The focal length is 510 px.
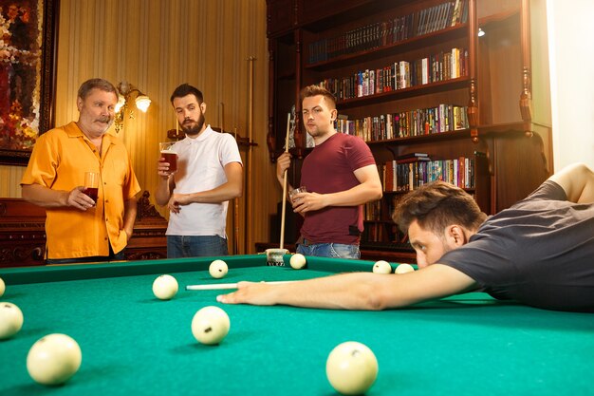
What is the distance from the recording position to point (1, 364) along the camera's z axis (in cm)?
90

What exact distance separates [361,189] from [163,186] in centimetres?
129

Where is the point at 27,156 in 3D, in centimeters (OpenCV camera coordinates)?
(-209, -32, 397)

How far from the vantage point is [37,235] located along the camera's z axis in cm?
364

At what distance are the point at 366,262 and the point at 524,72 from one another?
7.24ft

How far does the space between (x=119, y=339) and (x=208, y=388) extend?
40 cm

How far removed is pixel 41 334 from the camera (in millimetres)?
1127

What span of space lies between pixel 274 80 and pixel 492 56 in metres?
2.27

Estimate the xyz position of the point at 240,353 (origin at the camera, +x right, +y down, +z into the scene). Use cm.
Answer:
(-11, 29, 96)

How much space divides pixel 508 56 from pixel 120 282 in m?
3.50

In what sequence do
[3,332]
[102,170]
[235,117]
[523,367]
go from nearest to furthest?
[523,367]
[3,332]
[102,170]
[235,117]

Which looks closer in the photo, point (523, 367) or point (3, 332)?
point (523, 367)

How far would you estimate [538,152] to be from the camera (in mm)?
3822

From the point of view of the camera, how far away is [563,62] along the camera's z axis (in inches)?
147

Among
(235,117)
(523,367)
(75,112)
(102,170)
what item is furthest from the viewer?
(235,117)

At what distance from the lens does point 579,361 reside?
895 millimetres

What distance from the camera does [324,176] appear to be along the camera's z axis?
9.63 ft

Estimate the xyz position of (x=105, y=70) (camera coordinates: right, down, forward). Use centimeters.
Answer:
(-167, -111, 445)

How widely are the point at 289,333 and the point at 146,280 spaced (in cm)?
104

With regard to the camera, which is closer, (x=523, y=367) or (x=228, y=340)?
(x=523, y=367)

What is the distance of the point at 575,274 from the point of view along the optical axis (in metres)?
1.31

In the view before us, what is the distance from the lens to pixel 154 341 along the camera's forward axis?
1.05 metres
